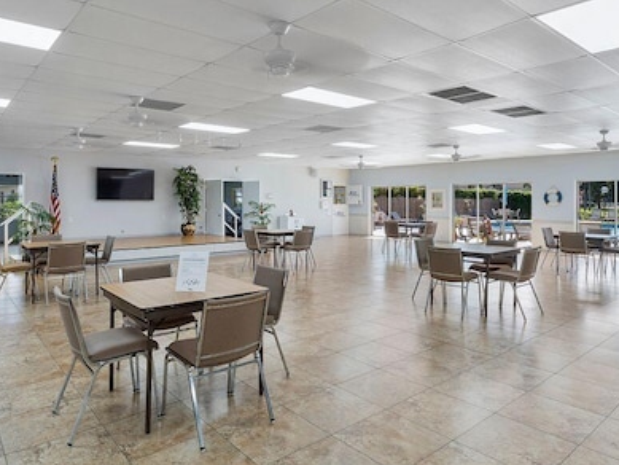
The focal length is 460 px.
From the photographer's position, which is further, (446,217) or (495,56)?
(446,217)

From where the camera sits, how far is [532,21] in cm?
313

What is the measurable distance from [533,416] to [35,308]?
576 cm

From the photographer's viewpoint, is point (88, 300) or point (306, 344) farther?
point (88, 300)

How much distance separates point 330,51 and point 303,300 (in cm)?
364

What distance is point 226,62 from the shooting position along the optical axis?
4190mm

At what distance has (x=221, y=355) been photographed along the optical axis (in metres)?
2.86

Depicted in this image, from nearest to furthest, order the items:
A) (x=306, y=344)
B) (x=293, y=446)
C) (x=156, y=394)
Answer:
(x=293, y=446) < (x=156, y=394) < (x=306, y=344)

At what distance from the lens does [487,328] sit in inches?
198

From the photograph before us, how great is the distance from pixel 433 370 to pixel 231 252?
8.76 m

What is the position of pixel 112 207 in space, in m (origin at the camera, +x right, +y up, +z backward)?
(-5.30, 0.70, -12.47)

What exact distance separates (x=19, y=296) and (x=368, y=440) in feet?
19.4

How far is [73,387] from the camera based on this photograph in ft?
11.6

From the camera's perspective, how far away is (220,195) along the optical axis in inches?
559

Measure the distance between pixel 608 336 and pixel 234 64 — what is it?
4.64 metres

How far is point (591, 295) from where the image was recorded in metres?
6.79

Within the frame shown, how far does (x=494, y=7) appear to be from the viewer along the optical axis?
2.91m

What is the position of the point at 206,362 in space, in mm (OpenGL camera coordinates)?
(-611, -761, -2809)

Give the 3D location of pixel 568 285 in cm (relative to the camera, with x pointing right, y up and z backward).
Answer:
(429, -86, -756)

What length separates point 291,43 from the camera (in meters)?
3.61

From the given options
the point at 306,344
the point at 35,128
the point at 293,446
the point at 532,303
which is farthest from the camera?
the point at 35,128

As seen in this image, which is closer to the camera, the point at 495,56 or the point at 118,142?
the point at 495,56

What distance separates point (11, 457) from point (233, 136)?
7067 millimetres
